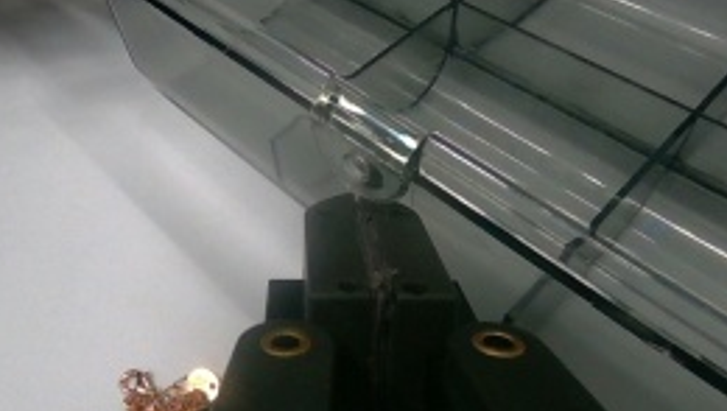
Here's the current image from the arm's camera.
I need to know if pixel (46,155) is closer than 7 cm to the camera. No
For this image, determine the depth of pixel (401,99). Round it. 16 cm
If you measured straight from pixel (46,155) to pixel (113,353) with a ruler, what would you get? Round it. 7 cm
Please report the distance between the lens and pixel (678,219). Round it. 14 cm
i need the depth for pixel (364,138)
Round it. 8 cm
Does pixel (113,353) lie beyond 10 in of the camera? No
